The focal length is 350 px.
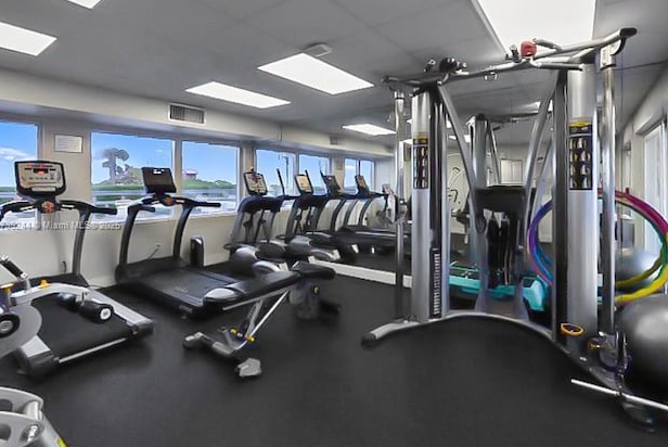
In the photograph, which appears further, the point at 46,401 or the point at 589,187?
the point at 589,187

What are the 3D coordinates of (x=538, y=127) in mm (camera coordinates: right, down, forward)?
(1619, -760, 2835)

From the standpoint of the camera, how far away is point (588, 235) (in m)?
2.41

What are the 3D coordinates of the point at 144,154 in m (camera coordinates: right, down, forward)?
(-2.81, -1.02, 5.21)

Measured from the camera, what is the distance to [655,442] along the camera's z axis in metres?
1.67

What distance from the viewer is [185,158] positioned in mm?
5751

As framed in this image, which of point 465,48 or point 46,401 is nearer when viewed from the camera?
point 46,401

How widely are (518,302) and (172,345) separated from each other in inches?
116

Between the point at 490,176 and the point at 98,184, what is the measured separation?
510 centimetres

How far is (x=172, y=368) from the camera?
238cm

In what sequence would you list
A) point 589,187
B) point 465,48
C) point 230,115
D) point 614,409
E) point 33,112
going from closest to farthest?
point 614,409 → point 589,187 → point 465,48 → point 33,112 → point 230,115

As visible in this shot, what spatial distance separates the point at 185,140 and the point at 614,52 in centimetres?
542

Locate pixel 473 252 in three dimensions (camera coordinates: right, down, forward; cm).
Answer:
(179, 37, 457)

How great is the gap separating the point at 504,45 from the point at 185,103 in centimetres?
389

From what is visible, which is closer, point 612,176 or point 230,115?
point 612,176

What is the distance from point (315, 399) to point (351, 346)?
2.44 feet

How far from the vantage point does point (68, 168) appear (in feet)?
14.2

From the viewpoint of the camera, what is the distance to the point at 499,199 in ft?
10.2

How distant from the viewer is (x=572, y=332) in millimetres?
2238

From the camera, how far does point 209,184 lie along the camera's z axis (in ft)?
20.1

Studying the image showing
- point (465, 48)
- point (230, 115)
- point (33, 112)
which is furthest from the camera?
point (230, 115)

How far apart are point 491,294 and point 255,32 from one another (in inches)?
125

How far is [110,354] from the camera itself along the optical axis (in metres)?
2.59
